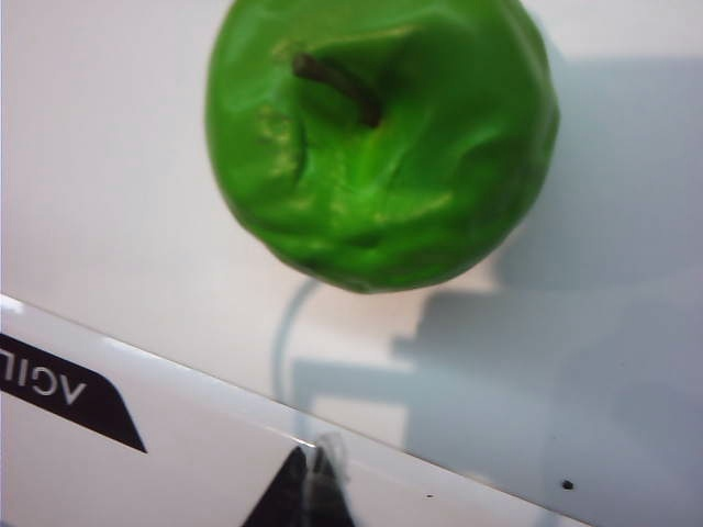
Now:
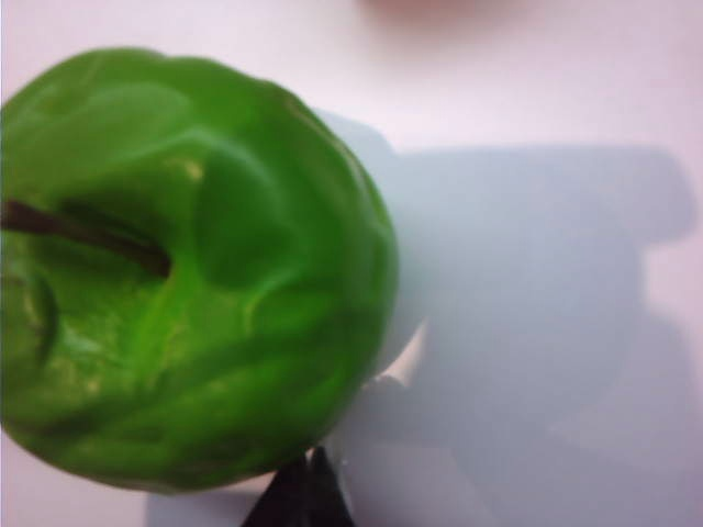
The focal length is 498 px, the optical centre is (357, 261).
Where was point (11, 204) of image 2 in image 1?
moved
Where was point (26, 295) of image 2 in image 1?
moved
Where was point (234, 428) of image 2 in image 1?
on the gripper
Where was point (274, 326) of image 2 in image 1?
moved
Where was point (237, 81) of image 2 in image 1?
out of view
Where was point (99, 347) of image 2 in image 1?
moved
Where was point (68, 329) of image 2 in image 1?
moved
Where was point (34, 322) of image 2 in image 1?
moved
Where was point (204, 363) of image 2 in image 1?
moved
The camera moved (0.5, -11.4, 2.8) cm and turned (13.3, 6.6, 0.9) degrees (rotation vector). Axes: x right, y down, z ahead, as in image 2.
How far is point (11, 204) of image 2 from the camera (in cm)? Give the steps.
Match in image 1: it moved, so can't triangulate
Estimated depth ≈ 6.6 cm
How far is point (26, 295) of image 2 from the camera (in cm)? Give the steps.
Match in image 1: it moved, so can't triangulate
Estimated depth ≈ 6.6 cm
